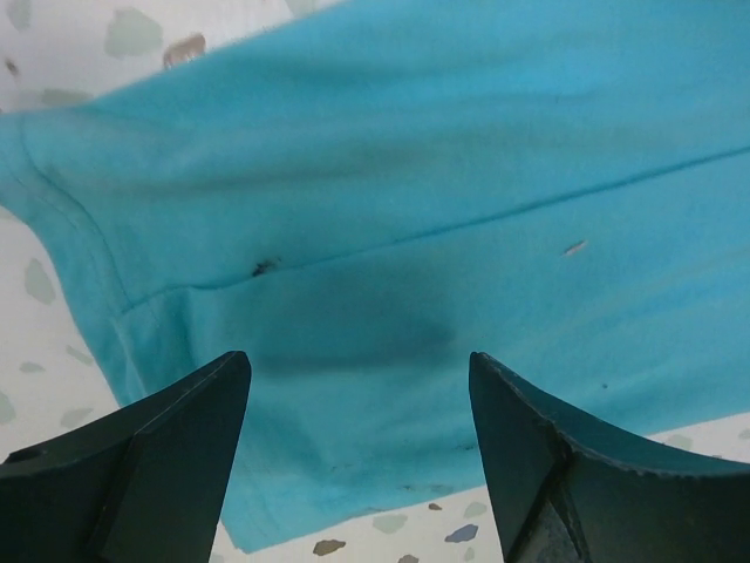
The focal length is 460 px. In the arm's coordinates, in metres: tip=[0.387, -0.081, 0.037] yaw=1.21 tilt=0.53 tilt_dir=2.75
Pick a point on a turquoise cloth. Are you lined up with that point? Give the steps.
Turquoise cloth: pixel (379, 190)
Spot straight below the gripper: (358, 331)
Offset right in the image ≈ 0.007 m
Offset up in the image ≈ 0.052 m
Image right, in the arm's axes = (cos(yaw), sin(yaw)) = (cos(1.21), sin(1.21)) = (0.353, 0.936)
Image up, in the arm's axes = (-sin(yaw), cos(yaw)) = (-0.936, 0.353)
Move = offset right * image right + offset up * image up = 0.007 * (0.353, 0.936) + 0.052 * (-0.936, 0.353) = (-0.046, 0.025) m
New position = tip + move = (0.387, -0.081) + (-0.046, 0.025) = (0.341, -0.056) m
Length of the move = sqrt((-0.046)^2 + 0.025^2) = 0.052 m
Lined up (within 0.02 m)? 0.052 >= 0.02, so no
